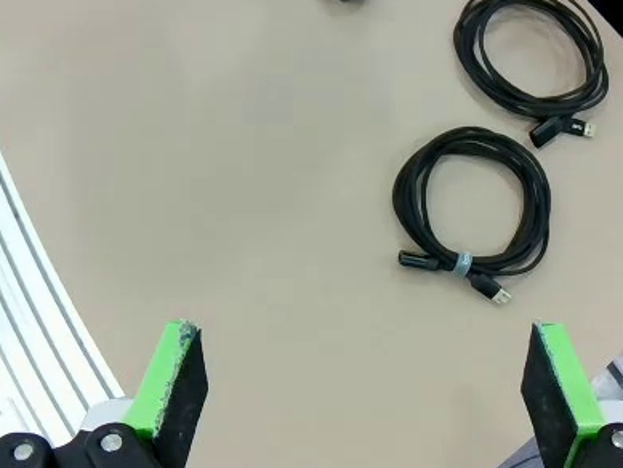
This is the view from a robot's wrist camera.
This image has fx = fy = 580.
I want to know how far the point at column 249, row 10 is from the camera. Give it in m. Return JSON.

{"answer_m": 0.529}

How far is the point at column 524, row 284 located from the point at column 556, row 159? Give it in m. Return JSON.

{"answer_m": 0.125}

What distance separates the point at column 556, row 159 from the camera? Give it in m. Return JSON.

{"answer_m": 0.498}

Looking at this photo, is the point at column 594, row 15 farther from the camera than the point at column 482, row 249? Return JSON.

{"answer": true}

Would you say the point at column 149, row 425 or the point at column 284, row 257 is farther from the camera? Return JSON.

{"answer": "point at column 284, row 257"}

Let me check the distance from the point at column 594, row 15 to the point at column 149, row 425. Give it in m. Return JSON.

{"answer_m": 0.627}

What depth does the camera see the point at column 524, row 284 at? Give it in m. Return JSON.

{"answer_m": 0.463}

